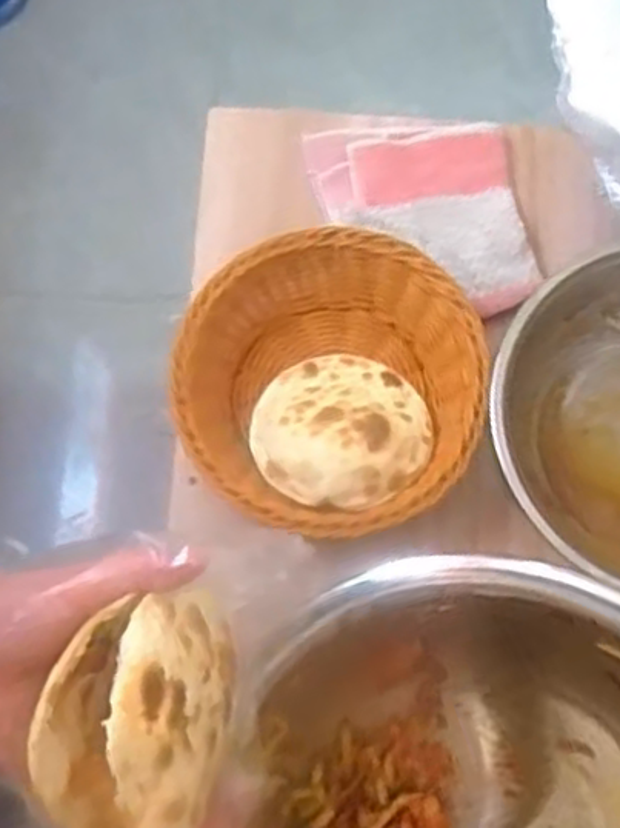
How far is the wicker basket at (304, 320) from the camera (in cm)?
65.2
